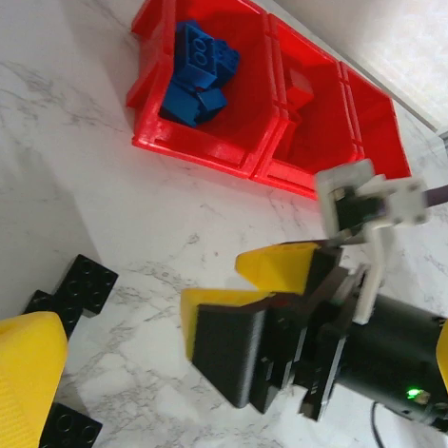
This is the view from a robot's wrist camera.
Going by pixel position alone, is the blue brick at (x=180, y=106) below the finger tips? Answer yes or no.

No.

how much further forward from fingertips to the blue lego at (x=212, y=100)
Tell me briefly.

30.3 cm or so.

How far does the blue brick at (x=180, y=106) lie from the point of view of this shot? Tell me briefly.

I'd estimate 33.3 cm.

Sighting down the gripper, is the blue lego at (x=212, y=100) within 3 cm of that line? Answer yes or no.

no

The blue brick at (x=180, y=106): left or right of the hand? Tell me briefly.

Hmm, left.

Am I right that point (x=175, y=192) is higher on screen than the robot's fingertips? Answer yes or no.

Yes.

